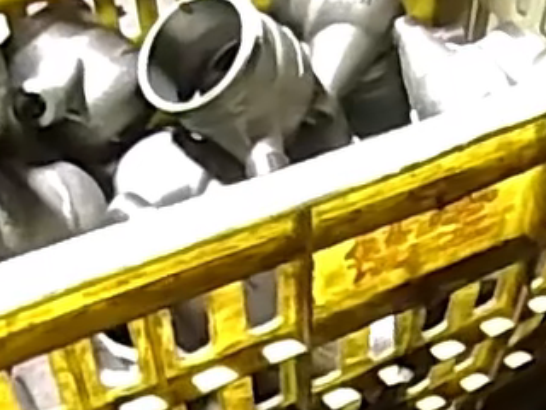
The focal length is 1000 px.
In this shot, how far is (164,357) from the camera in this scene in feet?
1.272

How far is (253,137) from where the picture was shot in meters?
0.598

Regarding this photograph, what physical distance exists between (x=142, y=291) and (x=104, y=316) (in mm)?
14

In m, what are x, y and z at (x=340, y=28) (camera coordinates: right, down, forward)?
(0.044, -0.116, 0.654)

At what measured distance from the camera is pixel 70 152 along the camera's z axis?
59.7 cm

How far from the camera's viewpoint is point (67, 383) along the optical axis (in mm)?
369

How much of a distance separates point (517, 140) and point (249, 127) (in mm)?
248

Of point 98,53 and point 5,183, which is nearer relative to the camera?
point 5,183

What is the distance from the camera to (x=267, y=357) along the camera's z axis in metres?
0.397

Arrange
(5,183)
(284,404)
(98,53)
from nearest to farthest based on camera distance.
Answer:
(284,404) < (5,183) < (98,53)

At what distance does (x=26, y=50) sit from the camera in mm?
605

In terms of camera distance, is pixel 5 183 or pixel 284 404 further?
pixel 5 183

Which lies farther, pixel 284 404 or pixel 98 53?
pixel 98 53

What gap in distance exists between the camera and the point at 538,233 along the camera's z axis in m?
0.413

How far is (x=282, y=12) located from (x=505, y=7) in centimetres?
17.7

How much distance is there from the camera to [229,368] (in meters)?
0.393

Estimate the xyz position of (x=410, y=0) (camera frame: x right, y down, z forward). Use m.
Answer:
(0.111, -0.167, 0.804)

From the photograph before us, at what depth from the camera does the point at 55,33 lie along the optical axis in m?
0.619

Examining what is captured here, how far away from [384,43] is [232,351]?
325 millimetres

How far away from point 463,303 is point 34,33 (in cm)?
31.3

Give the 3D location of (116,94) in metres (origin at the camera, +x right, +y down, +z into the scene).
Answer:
(-0.090, -0.065, 0.611)

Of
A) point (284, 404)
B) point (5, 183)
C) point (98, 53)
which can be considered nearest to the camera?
point (284, 404)

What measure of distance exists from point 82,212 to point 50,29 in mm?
130
